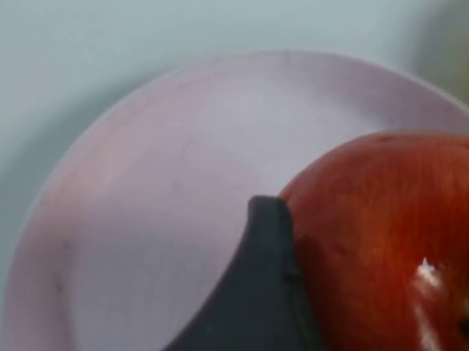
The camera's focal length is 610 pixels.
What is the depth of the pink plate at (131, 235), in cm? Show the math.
Real size ~ 15.4 cm
Edges: (4, 306), (395, 73)
Apparent size = sqrt((395 - 4)**2 + (306 - 73)**2) = 455 px
Depth = focal length * real size / apparent size = 610 * 15.4 / 455 = 20.6 cm
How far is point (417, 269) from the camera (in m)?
0.101
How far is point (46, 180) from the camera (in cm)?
21.8
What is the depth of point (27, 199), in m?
0.215
